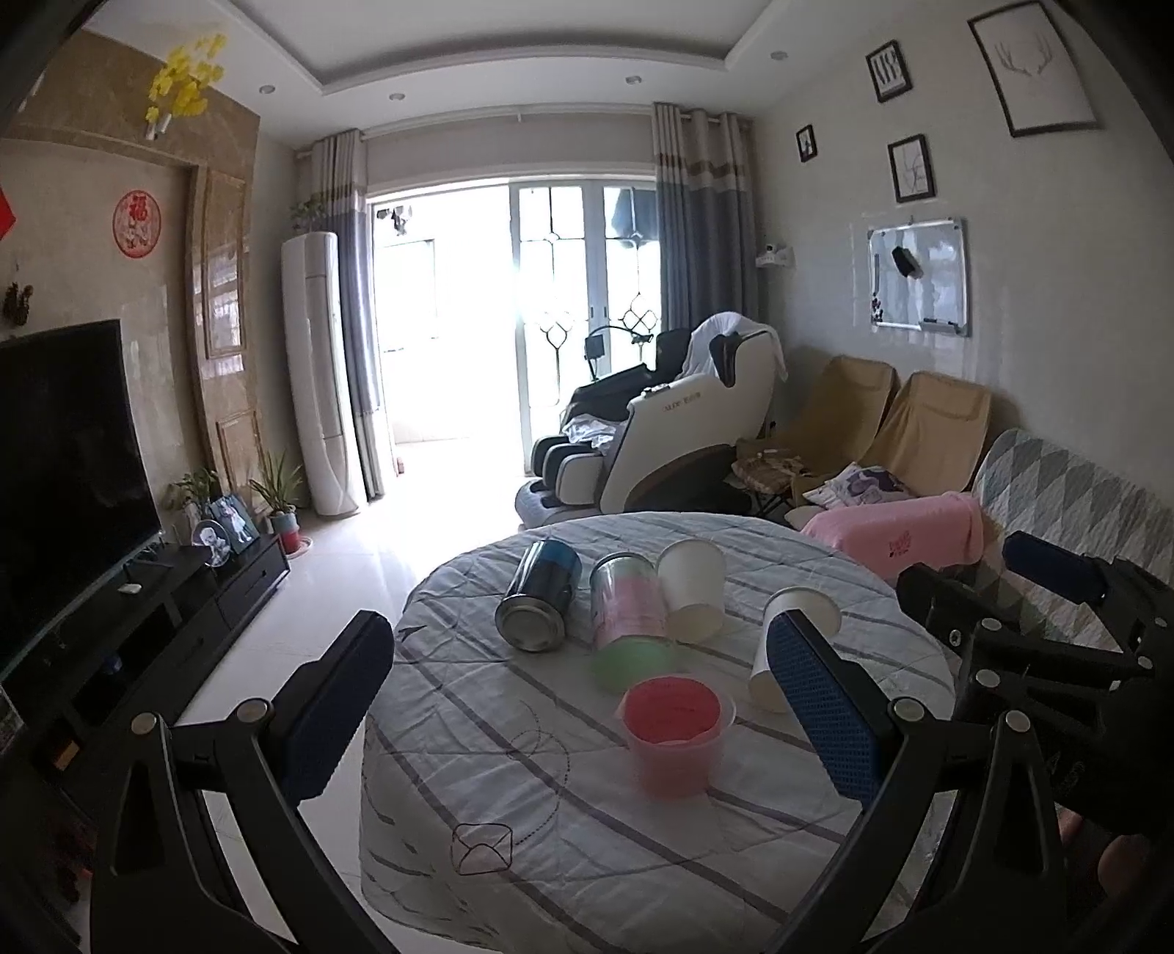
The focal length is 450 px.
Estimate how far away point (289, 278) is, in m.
1.98
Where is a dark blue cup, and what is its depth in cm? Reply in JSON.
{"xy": [540, 595], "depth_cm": 37.9}
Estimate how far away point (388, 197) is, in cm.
236.9
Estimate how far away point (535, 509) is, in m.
2.08
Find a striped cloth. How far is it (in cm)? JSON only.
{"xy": [514, 778], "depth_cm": 25.4}
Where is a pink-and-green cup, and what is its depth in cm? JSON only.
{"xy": [632, 624], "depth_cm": 32.8}
